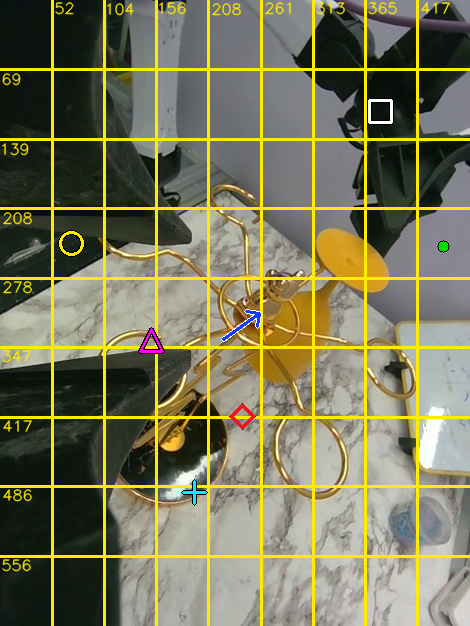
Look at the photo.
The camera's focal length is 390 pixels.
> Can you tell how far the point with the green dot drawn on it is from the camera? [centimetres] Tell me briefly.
Roughly 71.9 cm from the viewpoint.
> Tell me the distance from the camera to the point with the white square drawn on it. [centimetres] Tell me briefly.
Maybe 39.9 cm.
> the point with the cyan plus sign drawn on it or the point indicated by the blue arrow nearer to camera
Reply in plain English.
The point indicated by the blue arrow, by the look of it.
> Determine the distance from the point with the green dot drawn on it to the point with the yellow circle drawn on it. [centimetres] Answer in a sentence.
I get 66.3 cm.
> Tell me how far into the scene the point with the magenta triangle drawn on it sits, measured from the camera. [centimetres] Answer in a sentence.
I'd estimate 57.4 cm.
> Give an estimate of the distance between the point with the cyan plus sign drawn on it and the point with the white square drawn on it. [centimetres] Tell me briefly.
Estimated: 47.2 cm.
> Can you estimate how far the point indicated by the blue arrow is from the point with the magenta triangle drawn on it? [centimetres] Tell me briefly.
About 33.5 cm, straight-line.
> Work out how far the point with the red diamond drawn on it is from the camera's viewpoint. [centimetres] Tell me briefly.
Estimated at 55.7 cm.
